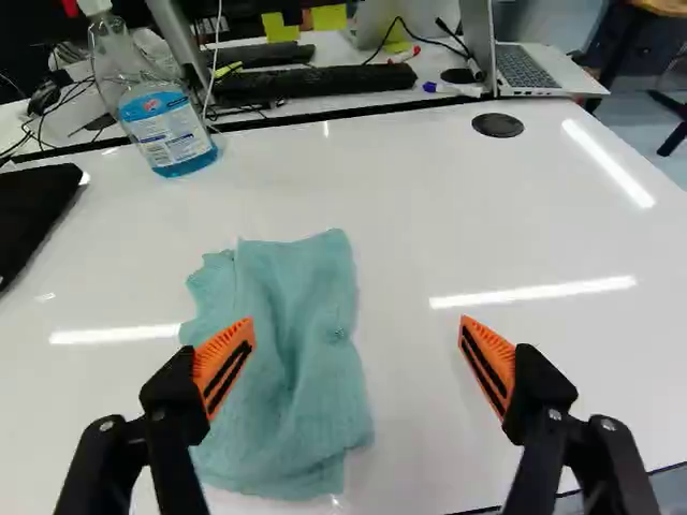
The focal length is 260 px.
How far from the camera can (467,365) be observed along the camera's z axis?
0.781 ft

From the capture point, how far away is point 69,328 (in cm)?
28.2

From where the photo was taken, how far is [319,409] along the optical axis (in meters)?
0.20

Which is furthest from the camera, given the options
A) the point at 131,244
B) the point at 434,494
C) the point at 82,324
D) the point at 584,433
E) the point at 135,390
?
the point at 131,244

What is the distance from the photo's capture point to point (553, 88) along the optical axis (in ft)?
1.65

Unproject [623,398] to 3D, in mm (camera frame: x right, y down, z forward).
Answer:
(233, 114, 214)

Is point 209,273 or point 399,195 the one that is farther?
point 399,195

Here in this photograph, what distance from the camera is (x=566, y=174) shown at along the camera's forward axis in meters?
0.39

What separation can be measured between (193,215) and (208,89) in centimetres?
33.3

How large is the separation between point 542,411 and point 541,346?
17.3 centimetres

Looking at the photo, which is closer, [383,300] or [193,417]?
[193,417]

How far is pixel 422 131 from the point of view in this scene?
47.6 centimetres

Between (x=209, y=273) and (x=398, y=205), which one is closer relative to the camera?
(x=209, y=273)

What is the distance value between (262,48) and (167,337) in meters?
0.86

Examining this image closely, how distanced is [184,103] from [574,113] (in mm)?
692

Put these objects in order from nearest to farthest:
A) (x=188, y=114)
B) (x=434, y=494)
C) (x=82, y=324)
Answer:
(x=434, y=494)
(x=82, y=324)
(x=188, y=114)

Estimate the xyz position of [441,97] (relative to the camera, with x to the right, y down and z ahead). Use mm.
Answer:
(186, -358, 537)

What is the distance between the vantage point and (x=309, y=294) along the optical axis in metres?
0.27

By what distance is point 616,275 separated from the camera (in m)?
0.28

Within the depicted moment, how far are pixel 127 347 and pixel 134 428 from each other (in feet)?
0.73

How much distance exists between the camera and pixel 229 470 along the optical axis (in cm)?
17.3

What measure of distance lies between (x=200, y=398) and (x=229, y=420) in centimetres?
9.5

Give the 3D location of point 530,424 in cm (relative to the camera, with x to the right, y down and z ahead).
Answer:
(7.4, 6.6, 10.6)
